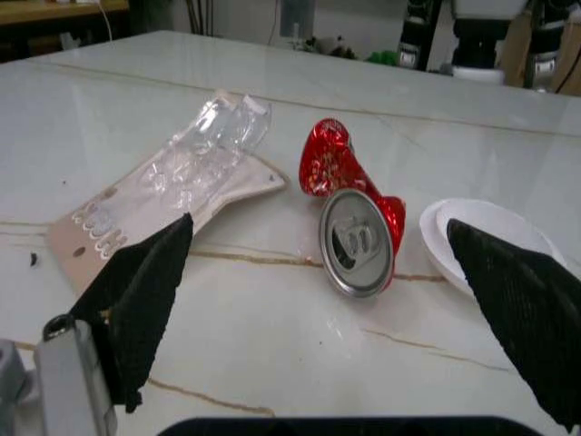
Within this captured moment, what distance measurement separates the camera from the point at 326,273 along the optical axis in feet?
0.639

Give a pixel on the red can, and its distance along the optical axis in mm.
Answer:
(351, 213), 181 mm

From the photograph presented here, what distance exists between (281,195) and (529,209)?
0.725ft

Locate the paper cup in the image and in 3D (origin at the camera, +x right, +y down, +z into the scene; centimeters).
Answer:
[501, 225], at (16.7, 0.3, 22.7)

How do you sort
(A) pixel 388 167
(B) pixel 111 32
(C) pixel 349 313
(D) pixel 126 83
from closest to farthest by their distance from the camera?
(C) pixel 349 313
(A) pixel 388 167
(D) pixel 126 83
(B) pixel 111 32

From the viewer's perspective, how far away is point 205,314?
173 millimetres

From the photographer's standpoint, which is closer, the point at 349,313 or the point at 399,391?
the point at 399,391

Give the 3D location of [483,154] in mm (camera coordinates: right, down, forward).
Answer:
(227, -57, 337)

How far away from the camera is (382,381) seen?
0.482 feet

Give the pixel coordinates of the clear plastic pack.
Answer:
(167, 195)

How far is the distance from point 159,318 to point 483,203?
0.249 metres

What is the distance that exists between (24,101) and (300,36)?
158.1cm

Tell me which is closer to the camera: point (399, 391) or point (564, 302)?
point (564, 302)

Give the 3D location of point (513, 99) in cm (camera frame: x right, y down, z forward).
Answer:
(39.5, -15.8, 50.8)

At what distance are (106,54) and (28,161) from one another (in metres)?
0.408

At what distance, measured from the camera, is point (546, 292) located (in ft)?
0.250

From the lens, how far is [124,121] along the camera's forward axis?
37.4 cm

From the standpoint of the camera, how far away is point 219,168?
0.244 m

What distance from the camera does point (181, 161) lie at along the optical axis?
25.3 cm

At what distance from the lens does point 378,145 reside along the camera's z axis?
1.127 ft
